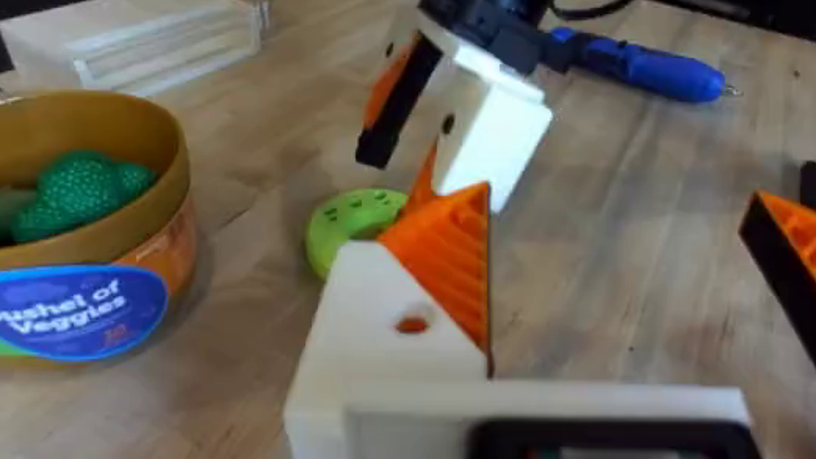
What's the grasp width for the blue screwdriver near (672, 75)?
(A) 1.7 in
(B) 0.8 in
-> (A)
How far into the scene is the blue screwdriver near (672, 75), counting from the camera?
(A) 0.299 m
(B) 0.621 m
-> (B)
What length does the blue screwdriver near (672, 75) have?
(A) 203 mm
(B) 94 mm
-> (A)
